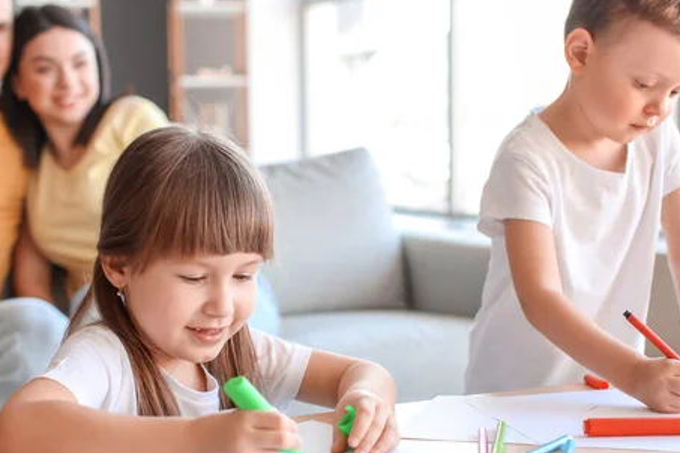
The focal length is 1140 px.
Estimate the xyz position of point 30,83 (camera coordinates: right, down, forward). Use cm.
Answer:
(-67, -31, 250)

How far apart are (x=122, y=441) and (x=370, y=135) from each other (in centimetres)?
468

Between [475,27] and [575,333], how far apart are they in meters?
3.51

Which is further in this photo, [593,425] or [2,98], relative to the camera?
[2,98]

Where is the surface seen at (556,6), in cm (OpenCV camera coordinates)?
(81, -83, 430)

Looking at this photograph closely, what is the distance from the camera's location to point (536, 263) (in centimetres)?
153

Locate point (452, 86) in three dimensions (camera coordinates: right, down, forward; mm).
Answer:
(475, -592, 4808)

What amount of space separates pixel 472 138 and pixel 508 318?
3.14 metres

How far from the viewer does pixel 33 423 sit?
1.04 m

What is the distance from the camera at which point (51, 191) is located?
8.26 ft

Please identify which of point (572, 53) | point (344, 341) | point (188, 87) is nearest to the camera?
point (572, 53)

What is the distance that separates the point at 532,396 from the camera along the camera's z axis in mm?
1336

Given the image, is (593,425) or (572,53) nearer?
(593,425)

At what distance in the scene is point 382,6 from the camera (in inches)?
213

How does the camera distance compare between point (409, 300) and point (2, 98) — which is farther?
point (409, 300)

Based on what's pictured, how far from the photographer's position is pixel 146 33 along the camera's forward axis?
23.2 ft

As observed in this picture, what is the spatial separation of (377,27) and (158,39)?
2076 mm

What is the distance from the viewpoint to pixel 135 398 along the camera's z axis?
1.24m

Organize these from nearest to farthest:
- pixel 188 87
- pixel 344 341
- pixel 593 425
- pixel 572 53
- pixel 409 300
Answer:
pixel 593 425
pixel 572 53
pixel 344 341
pixel 409 300
pixel 188 87

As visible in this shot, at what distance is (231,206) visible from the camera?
4.01ft

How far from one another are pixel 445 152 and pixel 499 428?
154 inches

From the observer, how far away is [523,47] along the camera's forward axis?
4.53m

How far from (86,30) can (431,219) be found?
2362 mm
